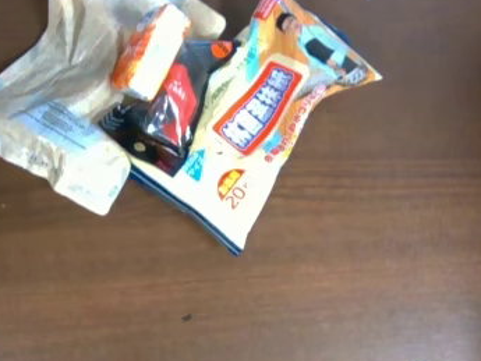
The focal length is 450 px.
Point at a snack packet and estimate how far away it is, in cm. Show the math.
Position in the image: (294, 64)
Edge pixels: (180, 208), (326, 27)
Apparent span = sqrt((326 - 180)^2 + (208 - 27)^2) = 233 px
Real span ≈ 20.0 cm
Distance from the camera = focal length * real span / apparent span = 450 * 20.0 / 233 = 38.6 cm
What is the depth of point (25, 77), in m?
0.40
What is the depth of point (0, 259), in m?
0.39
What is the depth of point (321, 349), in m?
0.41
